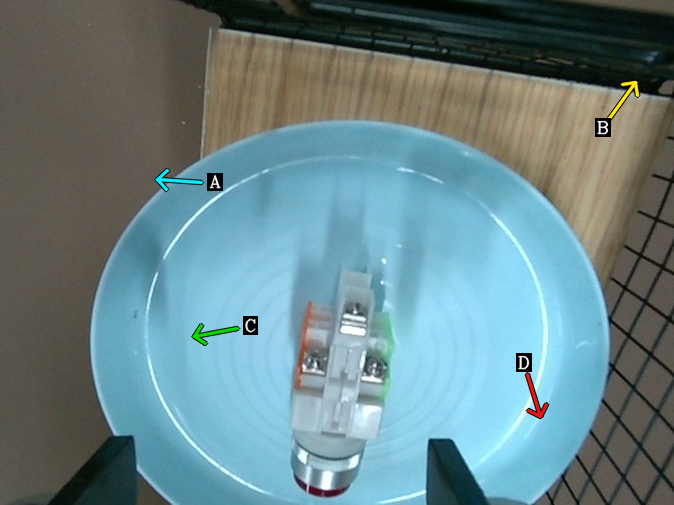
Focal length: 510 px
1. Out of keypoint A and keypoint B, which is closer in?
Keypoint B.
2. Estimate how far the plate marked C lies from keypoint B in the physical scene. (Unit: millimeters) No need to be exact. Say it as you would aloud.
One hundred seventy-nine millimetres.
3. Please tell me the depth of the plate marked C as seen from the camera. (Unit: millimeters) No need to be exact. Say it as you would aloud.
One hundred ninety-five millimetres.
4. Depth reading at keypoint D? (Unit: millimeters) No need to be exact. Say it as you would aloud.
One hundred ninety-two millimetres.
